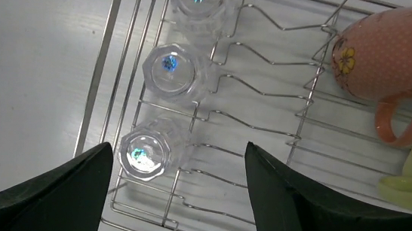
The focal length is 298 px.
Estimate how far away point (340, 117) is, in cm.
32.3
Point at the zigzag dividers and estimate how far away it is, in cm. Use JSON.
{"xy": [274, 94], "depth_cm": 33.1}
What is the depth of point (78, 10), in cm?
35.1
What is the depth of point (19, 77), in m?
0.367
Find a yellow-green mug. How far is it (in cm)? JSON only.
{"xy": [404, 187], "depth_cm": 26.7}
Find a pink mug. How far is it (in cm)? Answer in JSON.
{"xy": [378, 63], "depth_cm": 22.2}
